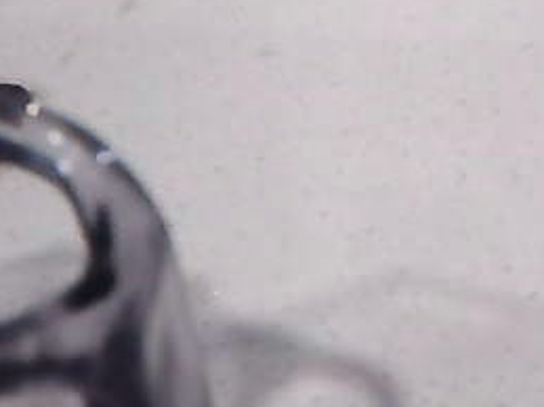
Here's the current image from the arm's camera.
what is distance of the point at (269, 353) to the camera
A rough figure will do. Answer in a sentence. Answer: That's 18 cm.
what is distance of the point at (452, 68) to the camera
A rough figure will do. Answer in a sentence. Answer: That's 24 cm.
what is distance of the point at (40, 183) to the camera
A rough figure will do. Answer in a sentence. Answer: That's 22 cm.
what is distance of the point at (408, 374) to the camera
A rough figure will do. Answer in a sentence. Answer: That's 18 cm.
